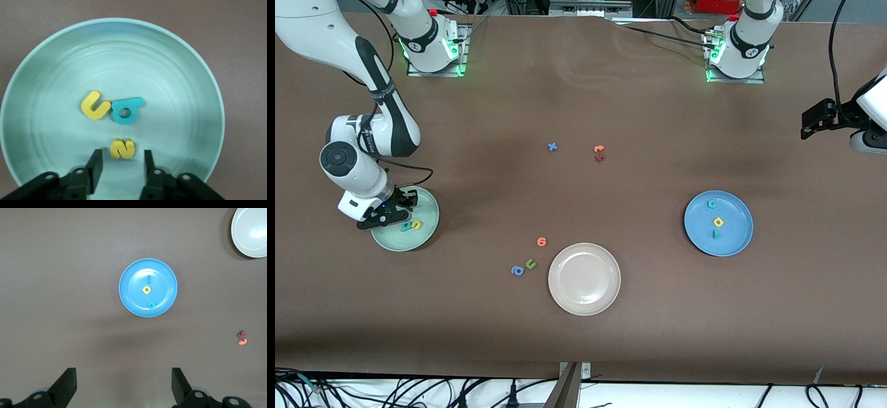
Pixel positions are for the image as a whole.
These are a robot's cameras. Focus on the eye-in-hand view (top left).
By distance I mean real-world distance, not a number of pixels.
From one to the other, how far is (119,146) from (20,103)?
98 mm

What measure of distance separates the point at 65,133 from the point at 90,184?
0.061m

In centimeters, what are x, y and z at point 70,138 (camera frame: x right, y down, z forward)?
(-6.4, 3.8, 16.1)

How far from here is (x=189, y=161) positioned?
169 millimetres

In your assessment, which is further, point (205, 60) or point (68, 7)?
point (205, 60)

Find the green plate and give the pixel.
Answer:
(175,62)

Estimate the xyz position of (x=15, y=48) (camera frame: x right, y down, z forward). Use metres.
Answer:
(-0.110, -0.048, 0.147)

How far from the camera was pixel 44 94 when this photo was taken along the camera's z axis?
149 millimetres

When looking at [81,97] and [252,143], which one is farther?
[252,143]

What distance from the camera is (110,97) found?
0.159 metres

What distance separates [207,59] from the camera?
0.547ft

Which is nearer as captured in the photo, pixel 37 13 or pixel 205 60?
pixel 37 13

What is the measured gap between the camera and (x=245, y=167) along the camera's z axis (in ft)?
0.628

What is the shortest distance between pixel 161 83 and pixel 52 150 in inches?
5.02

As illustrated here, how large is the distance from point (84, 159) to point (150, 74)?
110 millimetres

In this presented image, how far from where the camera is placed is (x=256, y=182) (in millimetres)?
196

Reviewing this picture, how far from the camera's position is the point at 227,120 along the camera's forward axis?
18.0cm

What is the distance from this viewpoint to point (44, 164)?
0.158 m
